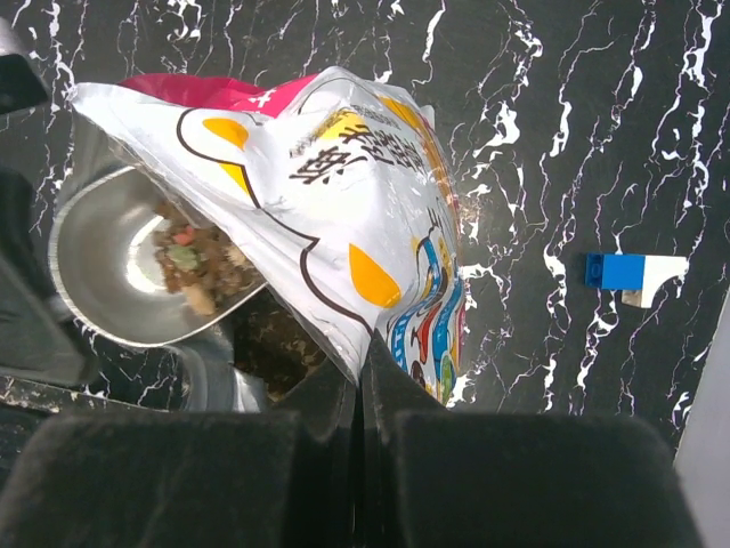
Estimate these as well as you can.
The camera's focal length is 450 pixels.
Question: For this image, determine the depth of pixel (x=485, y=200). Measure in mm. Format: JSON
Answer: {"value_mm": 428}

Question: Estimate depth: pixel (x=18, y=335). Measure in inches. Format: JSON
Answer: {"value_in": 7.7}

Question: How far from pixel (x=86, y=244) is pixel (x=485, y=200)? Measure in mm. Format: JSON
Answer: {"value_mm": 334}

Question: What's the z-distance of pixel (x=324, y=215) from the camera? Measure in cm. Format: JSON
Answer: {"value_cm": 14.4}

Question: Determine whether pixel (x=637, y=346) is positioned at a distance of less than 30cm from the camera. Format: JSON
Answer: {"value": false}

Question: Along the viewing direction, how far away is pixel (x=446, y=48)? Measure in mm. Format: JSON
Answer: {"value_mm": 414}

